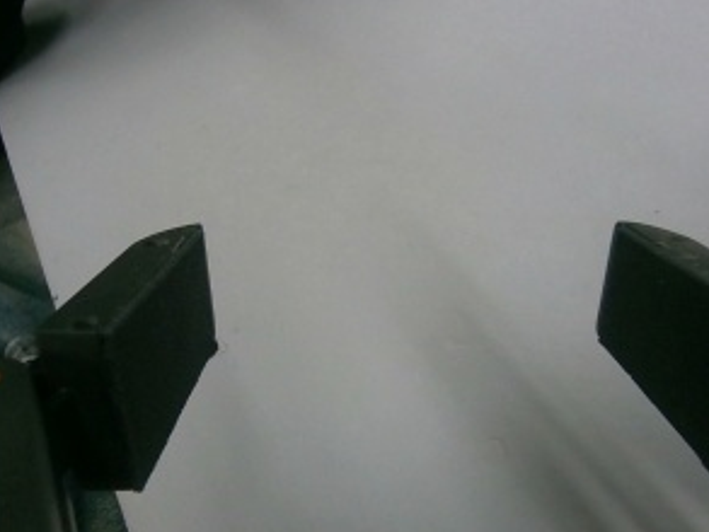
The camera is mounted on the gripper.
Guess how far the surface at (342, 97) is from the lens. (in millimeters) Maybe 227mm.
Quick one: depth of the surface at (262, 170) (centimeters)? The surface at (262, 170) sits about 21.8cm away.
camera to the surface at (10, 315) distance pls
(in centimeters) Estimated at 25.9cm.
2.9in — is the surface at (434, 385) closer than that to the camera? no
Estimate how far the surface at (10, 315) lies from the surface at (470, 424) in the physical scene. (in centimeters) Around 23.1cm, point to point.
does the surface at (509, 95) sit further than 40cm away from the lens no
